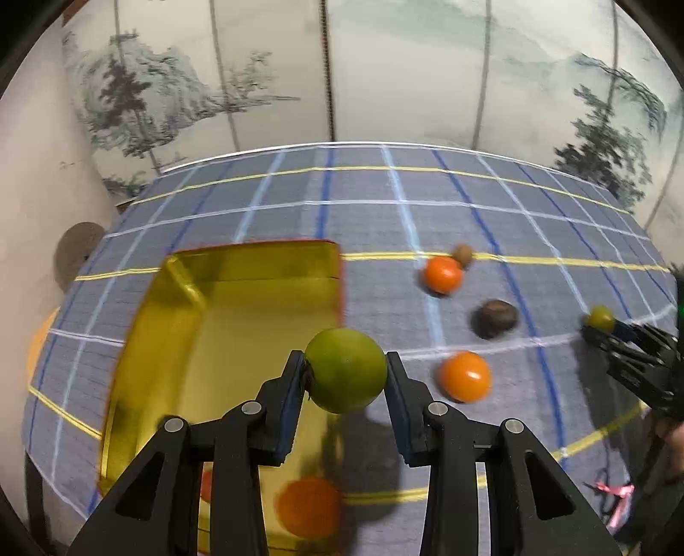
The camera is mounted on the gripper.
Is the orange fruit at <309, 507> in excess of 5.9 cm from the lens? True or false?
true

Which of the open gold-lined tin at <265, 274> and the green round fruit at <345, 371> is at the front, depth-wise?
the green round fruit

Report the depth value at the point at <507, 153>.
approximately 71.7 cm

